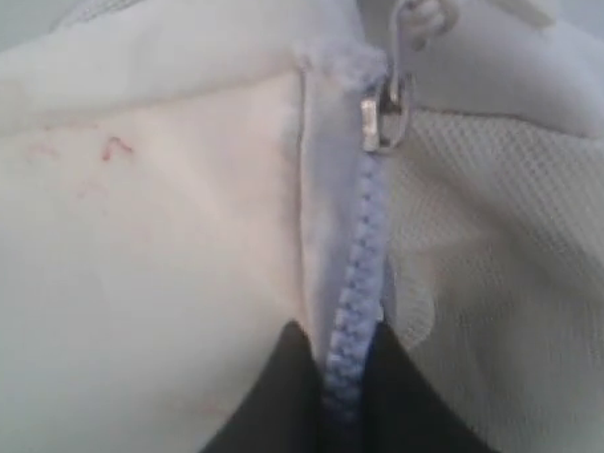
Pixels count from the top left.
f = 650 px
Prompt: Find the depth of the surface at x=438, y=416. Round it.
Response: Approx. 0.09 m

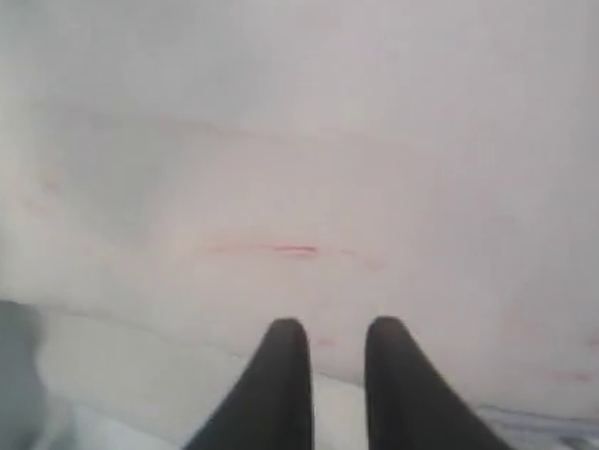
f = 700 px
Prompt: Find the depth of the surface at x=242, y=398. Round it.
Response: Approx. 0.09 m

